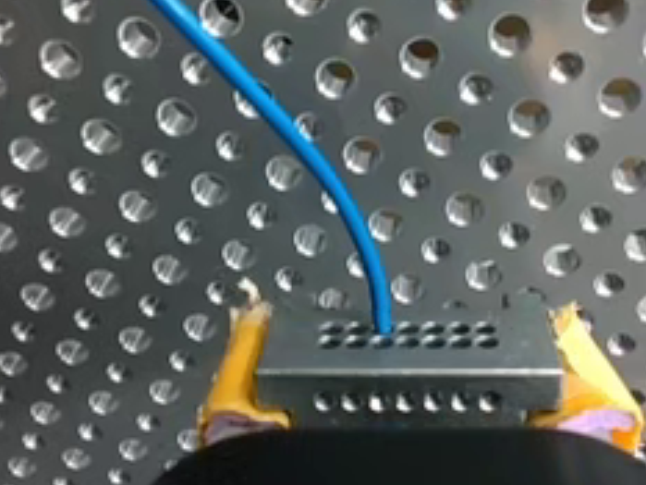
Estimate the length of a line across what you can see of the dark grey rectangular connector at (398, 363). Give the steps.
Real span ≈ 4.4 cm
Edge pixels: (259, 365), (558, 362)
Span in pixels = √((558 - 259)² + (365 - 362)²) = 299 px
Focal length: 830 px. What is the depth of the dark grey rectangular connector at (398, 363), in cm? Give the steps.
Depth = focal length · real span / span in pixels = 830 · 4.4 / 299 = 12.2 cm
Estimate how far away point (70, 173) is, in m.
0.209
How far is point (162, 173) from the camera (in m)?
0.208
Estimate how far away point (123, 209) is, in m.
0.214
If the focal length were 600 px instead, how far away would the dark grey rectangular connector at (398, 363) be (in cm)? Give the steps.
Depth = focal length · real span / span in pixels = 600 · 4.4 / 299 = 8.8 cm
